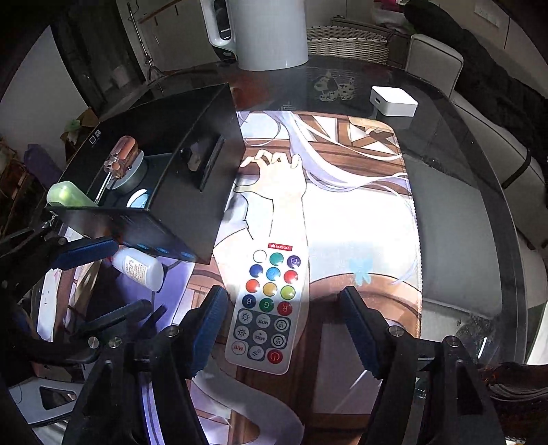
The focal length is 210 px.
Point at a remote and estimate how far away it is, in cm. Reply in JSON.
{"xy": [263, 326], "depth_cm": 11.9}
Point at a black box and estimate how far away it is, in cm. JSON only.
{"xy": [195, 124], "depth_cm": 10.0}
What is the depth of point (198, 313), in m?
0.09
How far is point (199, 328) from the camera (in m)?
0.08
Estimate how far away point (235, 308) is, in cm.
12.4
